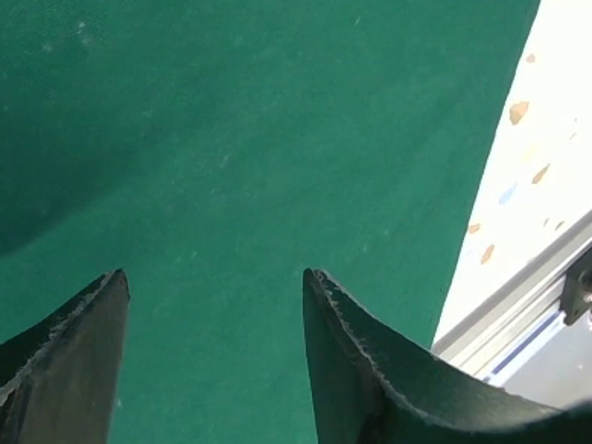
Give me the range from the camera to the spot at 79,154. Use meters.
0.16
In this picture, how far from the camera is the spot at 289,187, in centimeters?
22
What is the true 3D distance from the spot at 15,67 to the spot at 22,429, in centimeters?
9
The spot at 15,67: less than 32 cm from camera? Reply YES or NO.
YES
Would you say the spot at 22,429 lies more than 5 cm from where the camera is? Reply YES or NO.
YES
